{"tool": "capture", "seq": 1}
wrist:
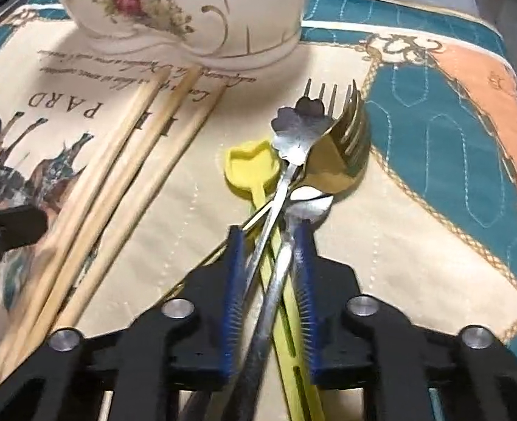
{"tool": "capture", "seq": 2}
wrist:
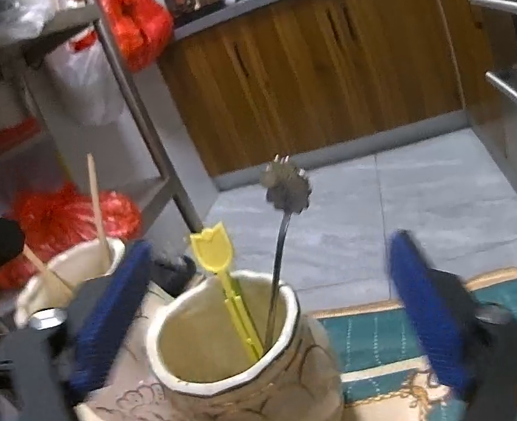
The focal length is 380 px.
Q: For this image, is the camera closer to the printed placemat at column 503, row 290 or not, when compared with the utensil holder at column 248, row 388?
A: No
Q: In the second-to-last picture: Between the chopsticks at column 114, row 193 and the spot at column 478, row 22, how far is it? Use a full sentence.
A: The segment joining the spot at column 478, row 22 and the chopsticks at column 114, row 193 has a length of 27.0 centimetres.
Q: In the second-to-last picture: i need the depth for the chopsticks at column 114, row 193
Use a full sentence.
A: The photo places the chopsticks at column 114, row 193 at a depth of 16.3 centimetres.
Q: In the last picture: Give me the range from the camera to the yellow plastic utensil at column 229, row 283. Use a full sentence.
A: Looking through the camera, the yellow plastic utensil at column 229, row 283 is about 20.0 centimetres away.
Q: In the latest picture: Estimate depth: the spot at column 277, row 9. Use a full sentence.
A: The camera depth at the spot at column 277, row 9 is 128.8 centimetres.
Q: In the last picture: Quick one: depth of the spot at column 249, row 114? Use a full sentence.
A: The camera is separated from the spot at column 249, row 114 by 156.7 centimetres.
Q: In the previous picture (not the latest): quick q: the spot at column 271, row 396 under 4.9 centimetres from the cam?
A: No
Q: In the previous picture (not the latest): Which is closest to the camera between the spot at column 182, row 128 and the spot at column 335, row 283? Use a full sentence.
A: Between the spot at column 335, row 283 and the spot at column 182, row 128, the nearer to the camera turns out to be the spot at column 335, row 283.
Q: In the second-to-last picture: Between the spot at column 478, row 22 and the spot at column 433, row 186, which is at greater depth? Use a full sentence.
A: Depth comparison of the spot at column 478, row 22 and the spot at column 433, row 186: the farther is the spot at column 478, row 22.
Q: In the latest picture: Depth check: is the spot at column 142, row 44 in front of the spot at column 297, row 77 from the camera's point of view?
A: Yes
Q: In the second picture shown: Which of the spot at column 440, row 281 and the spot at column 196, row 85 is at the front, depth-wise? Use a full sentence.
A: For the spot at column 440, row 281 versus the spot at column 196, row 85, closer to the camera is the spot at column 440, row 281.
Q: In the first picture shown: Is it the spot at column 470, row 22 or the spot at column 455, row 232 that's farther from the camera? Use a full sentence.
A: Of the two, the spot at column 470, row 22 and the spot at column 455, row 232, the farther is the spot at column 470, row 22.
